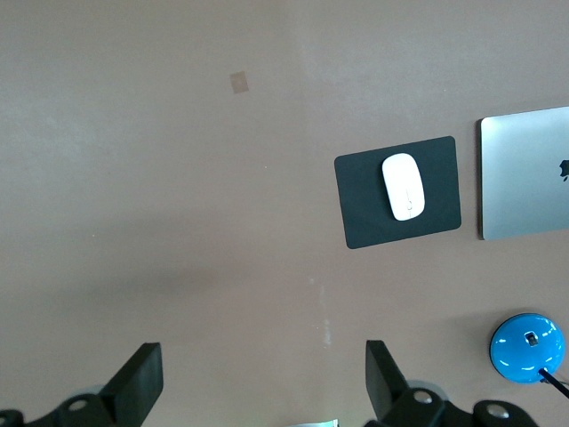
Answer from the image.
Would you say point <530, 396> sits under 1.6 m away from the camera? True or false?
True

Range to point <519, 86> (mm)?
560 mm

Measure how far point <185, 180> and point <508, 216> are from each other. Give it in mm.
560 mm

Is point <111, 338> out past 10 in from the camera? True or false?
True

